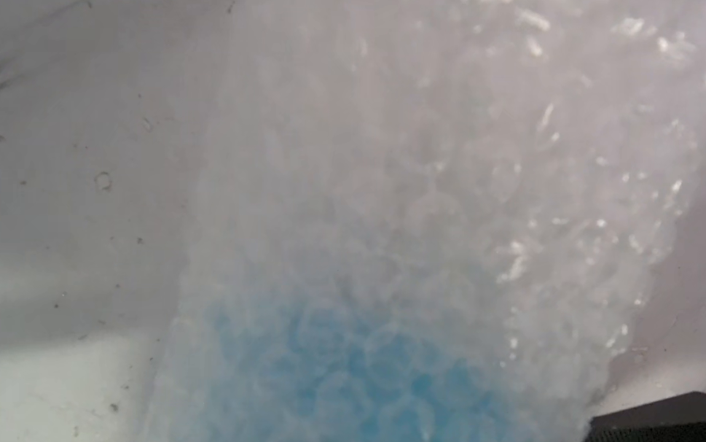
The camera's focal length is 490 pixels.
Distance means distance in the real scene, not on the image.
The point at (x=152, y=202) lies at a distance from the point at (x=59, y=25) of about 41 mm.
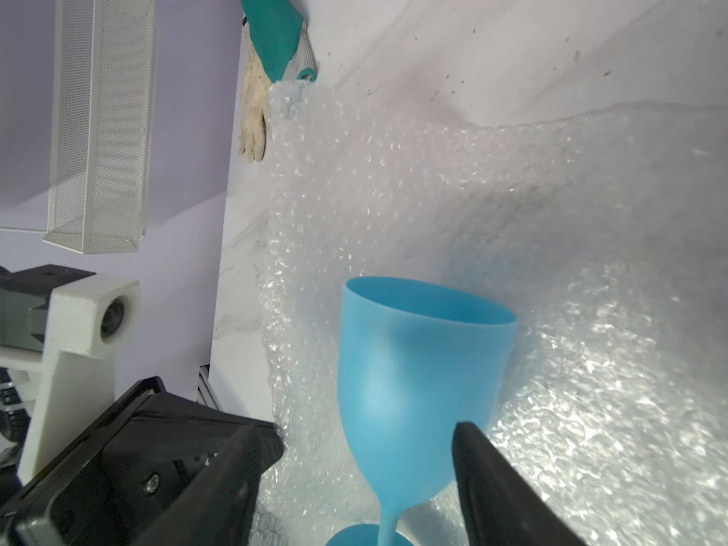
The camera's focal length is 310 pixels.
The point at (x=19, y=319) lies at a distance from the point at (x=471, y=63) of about 269 mm.
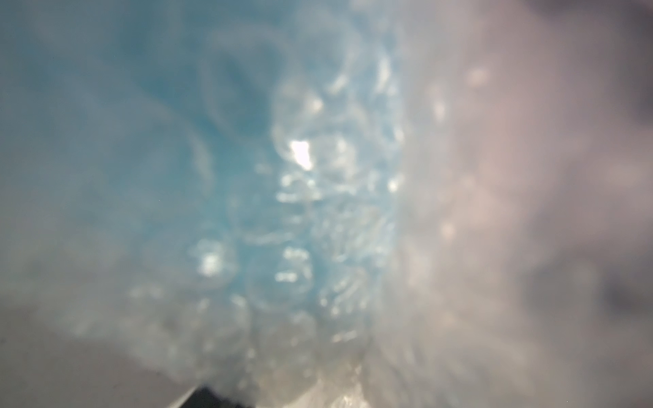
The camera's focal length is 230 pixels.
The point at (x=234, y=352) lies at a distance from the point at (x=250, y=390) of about 21 mm.
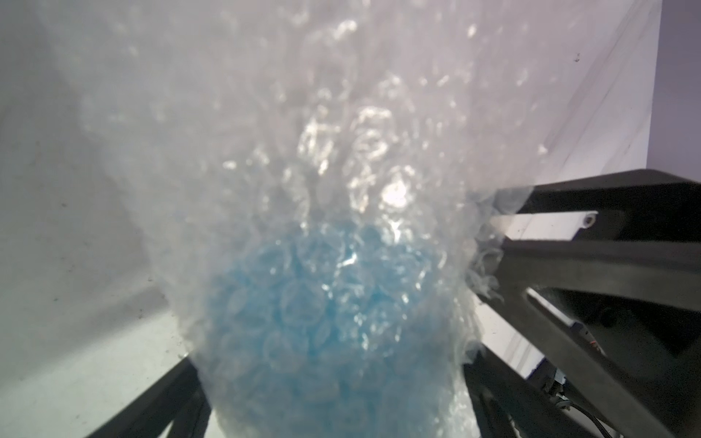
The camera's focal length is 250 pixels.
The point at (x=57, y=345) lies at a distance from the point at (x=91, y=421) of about 36 mm.
